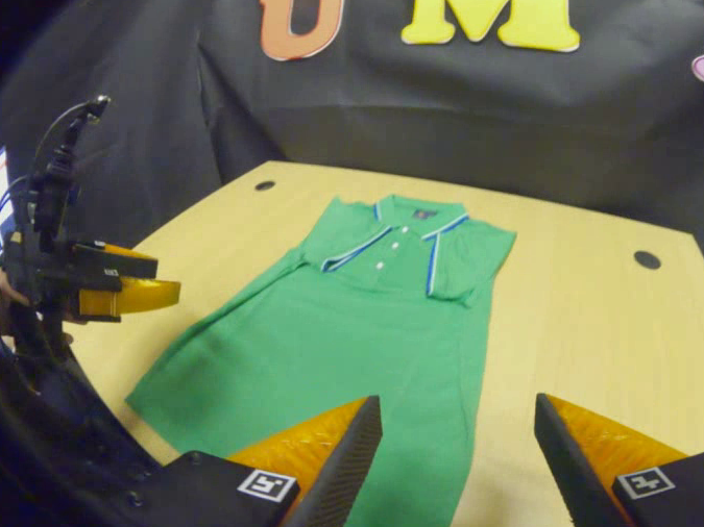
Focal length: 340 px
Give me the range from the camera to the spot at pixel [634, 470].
2.1 in
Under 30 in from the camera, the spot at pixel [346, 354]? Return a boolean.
true
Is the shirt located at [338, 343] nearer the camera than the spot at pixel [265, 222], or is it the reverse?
the shirt located at [338, 343]
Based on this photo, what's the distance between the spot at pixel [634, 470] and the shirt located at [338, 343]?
13.8 in
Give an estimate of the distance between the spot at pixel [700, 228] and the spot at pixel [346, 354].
28.3 in
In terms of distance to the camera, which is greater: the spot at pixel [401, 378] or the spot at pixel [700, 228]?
the spot at pixel [700, 228]
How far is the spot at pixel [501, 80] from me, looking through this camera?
19.1 in
